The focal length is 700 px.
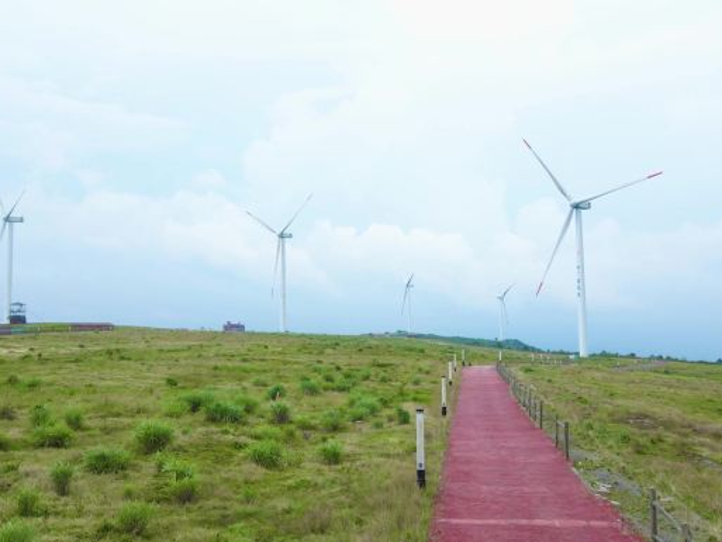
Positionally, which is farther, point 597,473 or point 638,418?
point 638,418

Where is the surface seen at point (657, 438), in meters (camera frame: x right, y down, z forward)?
(11.11, 6.27, 26.20)

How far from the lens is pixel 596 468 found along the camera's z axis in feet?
56.4

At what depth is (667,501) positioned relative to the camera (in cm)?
1449

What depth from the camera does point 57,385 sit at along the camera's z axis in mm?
33269

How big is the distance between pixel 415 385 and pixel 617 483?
25447mm

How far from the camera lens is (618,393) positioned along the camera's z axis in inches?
1740

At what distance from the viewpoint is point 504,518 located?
12.6 m

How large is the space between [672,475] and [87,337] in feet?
233

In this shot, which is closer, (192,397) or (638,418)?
(192,397)

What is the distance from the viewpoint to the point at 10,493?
1445 centimetres

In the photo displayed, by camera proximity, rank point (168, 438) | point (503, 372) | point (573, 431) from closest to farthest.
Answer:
point (168, 438) → point (573, 431) → point (503, 372)

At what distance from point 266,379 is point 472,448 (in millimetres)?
21513

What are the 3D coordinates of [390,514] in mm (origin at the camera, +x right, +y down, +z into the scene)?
(529, 4370, 12533)

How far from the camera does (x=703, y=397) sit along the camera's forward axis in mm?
46960

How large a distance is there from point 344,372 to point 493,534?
115ft

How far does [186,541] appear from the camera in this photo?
1179cm

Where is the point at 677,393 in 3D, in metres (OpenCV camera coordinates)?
(22.02, 8.53, 48.71)

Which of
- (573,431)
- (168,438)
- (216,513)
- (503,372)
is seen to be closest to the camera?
(216,513)

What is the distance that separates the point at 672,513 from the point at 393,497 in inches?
213

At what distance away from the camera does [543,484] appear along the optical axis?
15.3 metres

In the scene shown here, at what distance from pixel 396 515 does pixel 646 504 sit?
16.9ft

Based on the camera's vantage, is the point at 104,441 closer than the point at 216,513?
No
